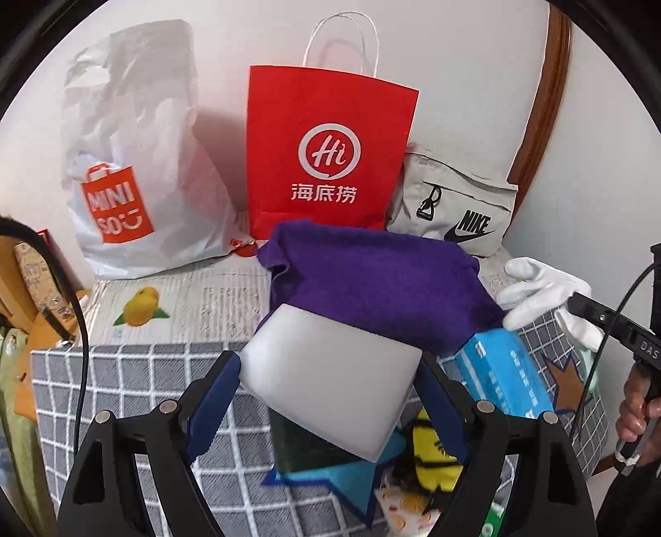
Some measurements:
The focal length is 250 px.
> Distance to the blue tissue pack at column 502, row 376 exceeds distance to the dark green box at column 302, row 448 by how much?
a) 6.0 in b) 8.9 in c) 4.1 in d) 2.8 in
d)
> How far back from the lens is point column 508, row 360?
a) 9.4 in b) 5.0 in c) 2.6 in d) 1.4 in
a)
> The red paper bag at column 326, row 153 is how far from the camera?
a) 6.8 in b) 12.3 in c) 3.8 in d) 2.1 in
b)
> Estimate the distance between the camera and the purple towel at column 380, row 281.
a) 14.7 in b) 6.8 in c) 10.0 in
a)
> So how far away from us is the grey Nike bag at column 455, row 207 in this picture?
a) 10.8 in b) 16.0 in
b)
